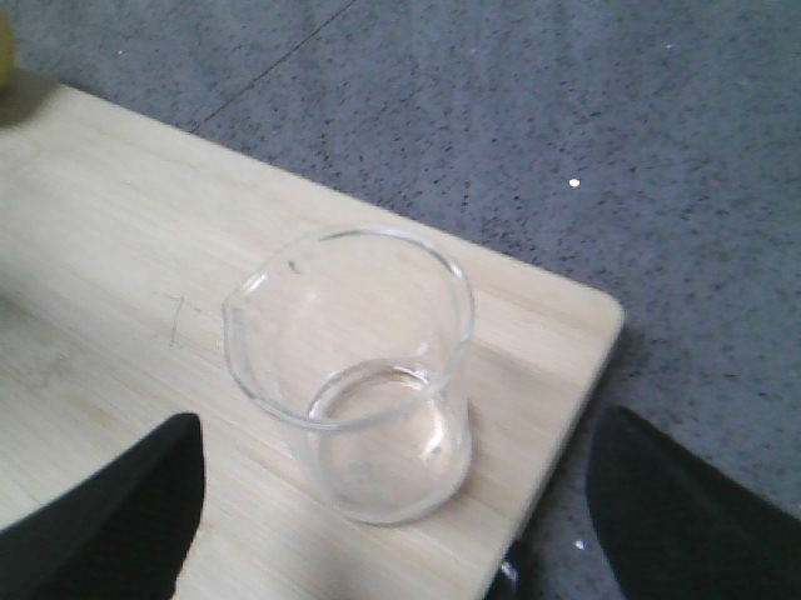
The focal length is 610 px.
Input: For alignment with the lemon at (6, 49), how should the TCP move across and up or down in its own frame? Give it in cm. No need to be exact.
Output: 18 cm left / 7 cm up.
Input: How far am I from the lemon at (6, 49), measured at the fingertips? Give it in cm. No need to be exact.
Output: ~28 cm.
